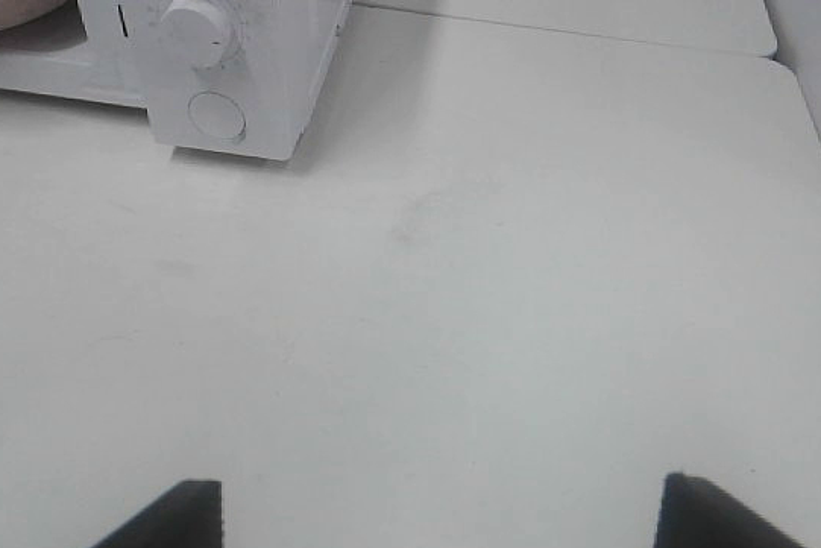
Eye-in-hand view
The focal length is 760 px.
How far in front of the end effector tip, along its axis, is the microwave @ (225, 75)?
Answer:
39.2cm.
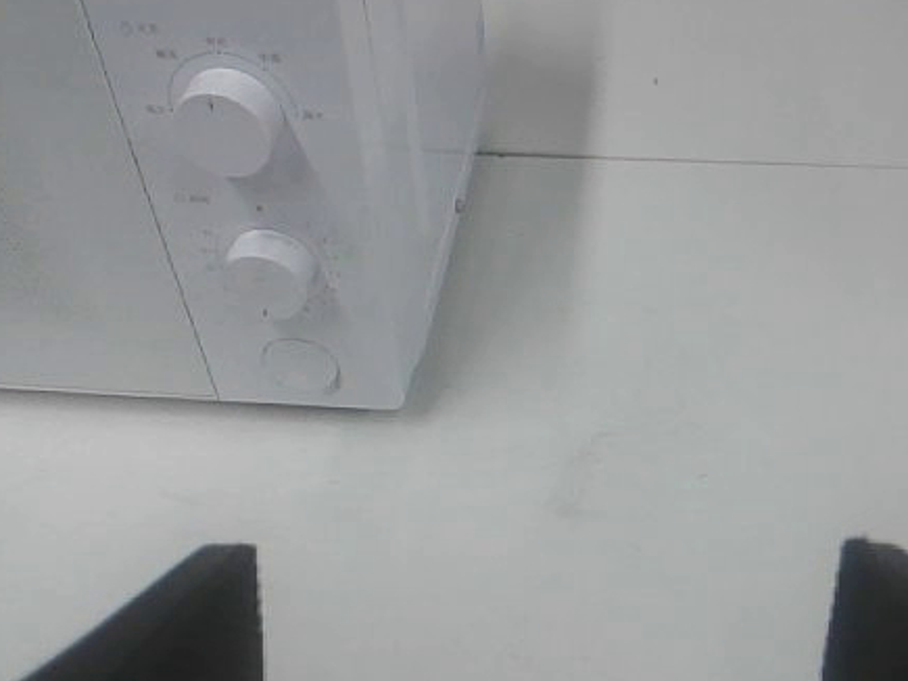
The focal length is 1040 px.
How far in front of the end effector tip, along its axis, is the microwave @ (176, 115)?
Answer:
28.5cm.
